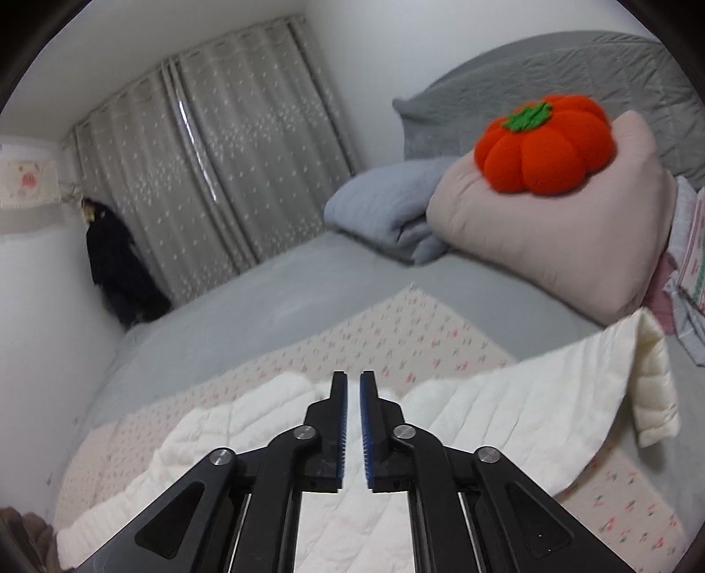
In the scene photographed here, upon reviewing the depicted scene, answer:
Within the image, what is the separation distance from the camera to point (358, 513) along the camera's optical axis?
202 millimetres

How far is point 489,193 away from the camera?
0.47 m

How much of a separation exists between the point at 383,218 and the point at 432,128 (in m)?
0.89

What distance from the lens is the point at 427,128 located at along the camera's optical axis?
118.0 centimetres

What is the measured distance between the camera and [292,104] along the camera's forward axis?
1.83 metres

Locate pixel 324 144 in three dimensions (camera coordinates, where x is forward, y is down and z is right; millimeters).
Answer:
(2055, -1429, -253)

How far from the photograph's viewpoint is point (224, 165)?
182.7 centimetres

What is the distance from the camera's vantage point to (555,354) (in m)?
0.28

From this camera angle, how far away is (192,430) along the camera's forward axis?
327mm

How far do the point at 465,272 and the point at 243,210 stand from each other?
1997 millimetres

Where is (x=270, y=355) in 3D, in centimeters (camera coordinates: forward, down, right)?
(55.7, 10.4, -17.8)

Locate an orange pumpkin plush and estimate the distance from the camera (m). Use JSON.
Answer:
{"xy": [544, 145], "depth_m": 0.324}

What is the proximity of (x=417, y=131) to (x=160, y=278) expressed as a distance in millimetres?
2269

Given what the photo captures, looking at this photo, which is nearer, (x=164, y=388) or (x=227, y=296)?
(x=164, y=388)

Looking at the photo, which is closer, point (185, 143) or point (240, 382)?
point (240, 382)

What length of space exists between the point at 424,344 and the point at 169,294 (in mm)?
2333

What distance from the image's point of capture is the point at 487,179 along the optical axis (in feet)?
1.55

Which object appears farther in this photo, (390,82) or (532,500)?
(390,82)
